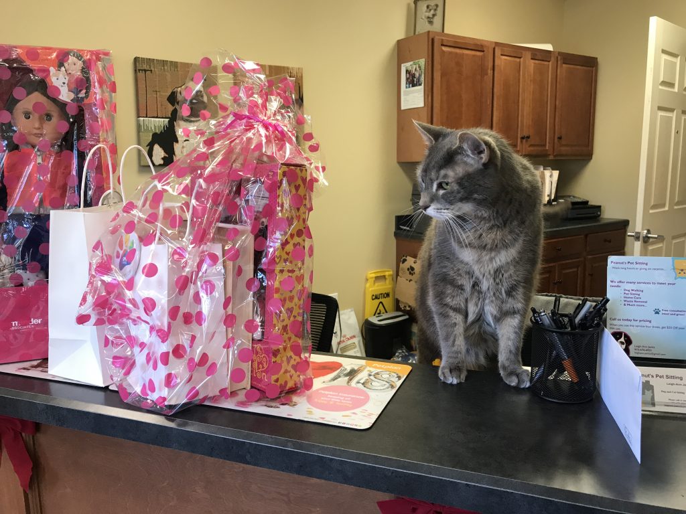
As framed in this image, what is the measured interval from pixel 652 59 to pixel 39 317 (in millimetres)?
3424

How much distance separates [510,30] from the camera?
420 cm

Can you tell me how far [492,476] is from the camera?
2.13ft

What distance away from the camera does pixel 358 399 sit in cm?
88

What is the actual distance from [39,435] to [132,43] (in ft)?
6.44

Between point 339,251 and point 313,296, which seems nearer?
point 313,296

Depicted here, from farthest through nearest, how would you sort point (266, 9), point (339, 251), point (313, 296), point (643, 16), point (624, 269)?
point (643, 16), point (339, 251), point (266, 9), point (313, 296), point (624, 269)

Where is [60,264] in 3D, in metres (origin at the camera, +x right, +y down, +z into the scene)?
(-0.51, 0.01, 0.92)

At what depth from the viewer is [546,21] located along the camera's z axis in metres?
4.52

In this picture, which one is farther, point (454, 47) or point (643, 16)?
point (643, 16)

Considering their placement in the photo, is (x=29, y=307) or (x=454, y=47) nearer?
(x=29, y=307)

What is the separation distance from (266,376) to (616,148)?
4.39 metres

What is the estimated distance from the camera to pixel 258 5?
283 cm

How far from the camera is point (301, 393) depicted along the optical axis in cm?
90

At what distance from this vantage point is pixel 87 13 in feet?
7.47

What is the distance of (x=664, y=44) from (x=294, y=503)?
3.50 meters

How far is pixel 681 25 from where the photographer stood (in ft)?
12.9

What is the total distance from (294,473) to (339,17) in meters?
3.03

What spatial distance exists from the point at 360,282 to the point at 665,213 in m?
2.13

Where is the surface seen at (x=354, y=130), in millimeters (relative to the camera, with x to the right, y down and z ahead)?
(76, -819, 3334)

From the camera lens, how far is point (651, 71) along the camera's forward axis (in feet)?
10.0

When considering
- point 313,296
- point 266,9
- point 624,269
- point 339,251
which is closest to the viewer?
point 624,269

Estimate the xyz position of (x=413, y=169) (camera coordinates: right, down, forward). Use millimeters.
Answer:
(494, -617, 3627)
